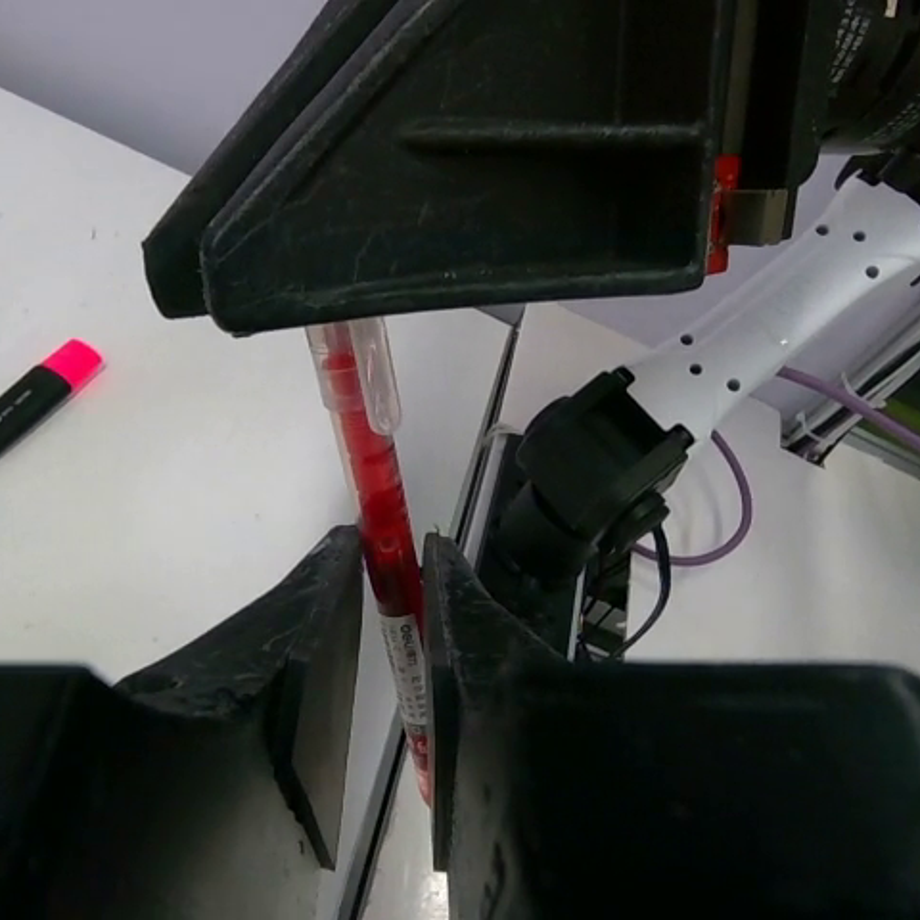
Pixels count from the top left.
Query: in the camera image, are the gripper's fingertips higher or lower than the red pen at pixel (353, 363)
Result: Lower
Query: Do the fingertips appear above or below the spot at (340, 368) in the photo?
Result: Below
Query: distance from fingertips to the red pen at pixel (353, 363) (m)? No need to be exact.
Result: Approx. 0.05 metres
